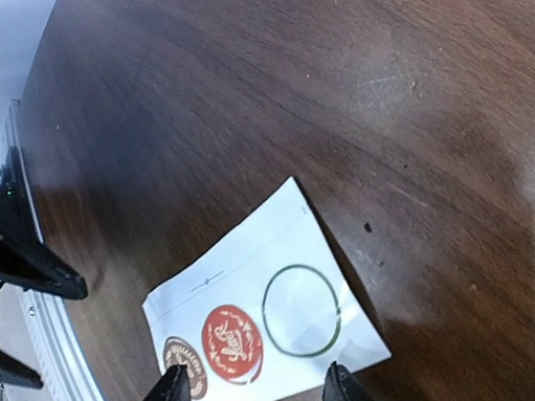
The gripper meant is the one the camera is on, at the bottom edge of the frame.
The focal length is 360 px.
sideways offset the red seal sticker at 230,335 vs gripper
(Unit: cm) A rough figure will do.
left 1
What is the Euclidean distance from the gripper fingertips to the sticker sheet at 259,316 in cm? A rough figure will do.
4
